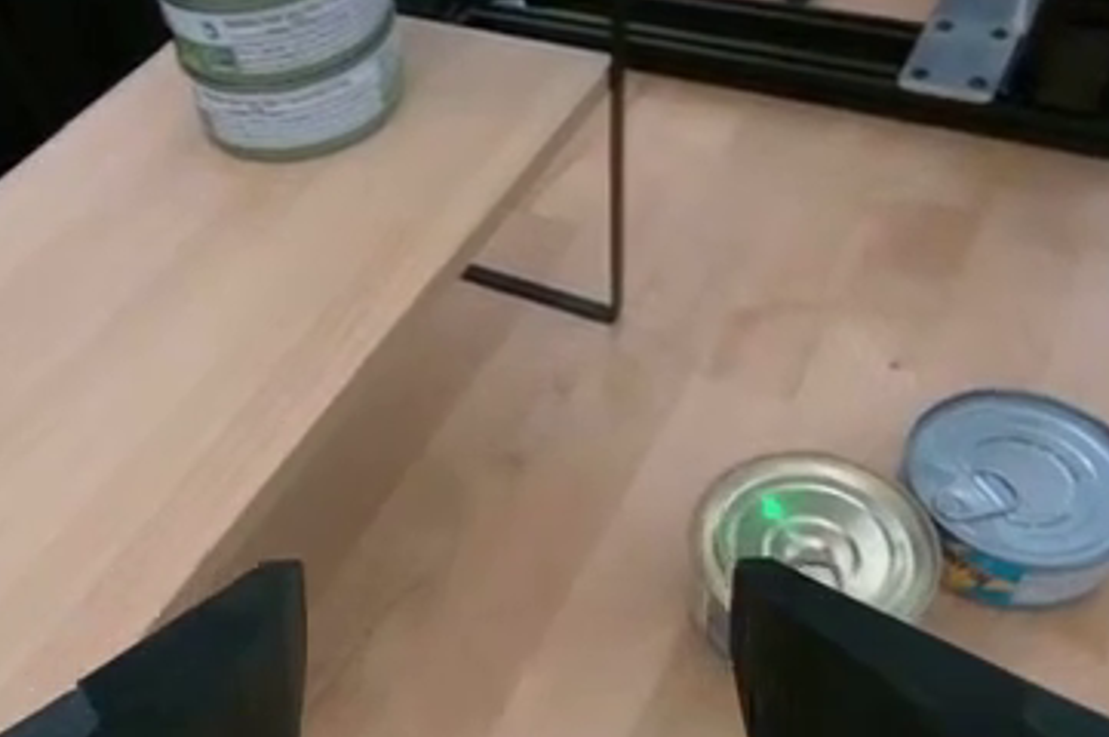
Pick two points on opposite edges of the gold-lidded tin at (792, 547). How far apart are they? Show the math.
Physical span ≈ 8.8 cm
Edge pixels: (698, 564), (931, 523)
Span in pixels = √((931 - 698)² + (564 - 523)²) = 237 px
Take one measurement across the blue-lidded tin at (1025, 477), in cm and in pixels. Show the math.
Physical span ≈ 8.7 cm
Edge pixels: (994, 392), (1071, 599)
Span in pixels = √((1071 - 994)² + (599 - 392)²) = 221 px
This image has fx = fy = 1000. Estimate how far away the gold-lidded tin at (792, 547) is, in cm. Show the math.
Depth = focal length · physical span / span in pixels = 1000 · 8.8 / 237 = 37.1 cm
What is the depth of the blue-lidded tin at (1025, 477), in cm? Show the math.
Depth = focal length · physical span / span in pixels = 1000 · 8.7 / 221 = 39.4 cm
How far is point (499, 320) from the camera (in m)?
0.524
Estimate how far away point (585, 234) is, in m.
0.557
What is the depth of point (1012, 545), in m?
0.369
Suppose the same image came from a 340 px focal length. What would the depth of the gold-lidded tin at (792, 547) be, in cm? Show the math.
Depth = focal length · physical span / span in pixels = 340 · 8.8 / 237 = 12.6 cm
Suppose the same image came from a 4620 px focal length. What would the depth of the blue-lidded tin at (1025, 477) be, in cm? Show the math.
Depth = focal length · physical span / span in pixels = 4620 · 8.7 / 221 = 181.9 cm
